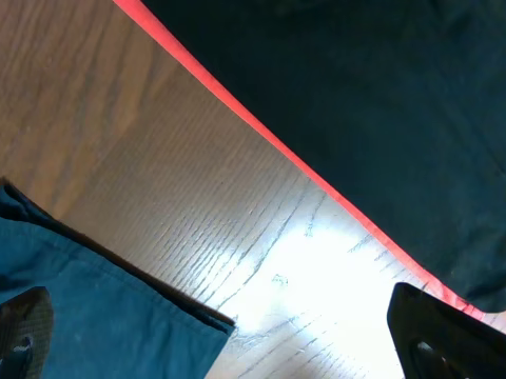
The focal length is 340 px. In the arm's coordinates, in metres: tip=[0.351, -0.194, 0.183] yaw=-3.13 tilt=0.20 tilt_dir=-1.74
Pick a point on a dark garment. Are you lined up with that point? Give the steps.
Dark garment: at (132, 332)
Spot straight below the gripper: (210, 177)
Error right in the image ~ -0.075 m
Error up in the image ~ -0.151 m
Image right, in the arm's axes = (cos(yaw), sin(yaw)) = (cos(-3.13), sin(-3.13)) = (-1.000, -0.012)
Image up, in the arm's axes = (-sin(yaw), cos(yaw)) = (0.012, -1.000)
Move = error right * image right + error up * image up = -0.075 * (-1.000, -0.012) + (-0.151) * (0.012, -1.000) = (0.073, 0.152) m
Goal = tip + move = (0.351, -0.194) + (0.073, 0.152) = (0.424, -0.042) m
Length of the move = sqrt(0.073**2 + 0.152**2) = 0.169 m
Lined up (within 0.02 m)? 0.169 >= 0.02, so no
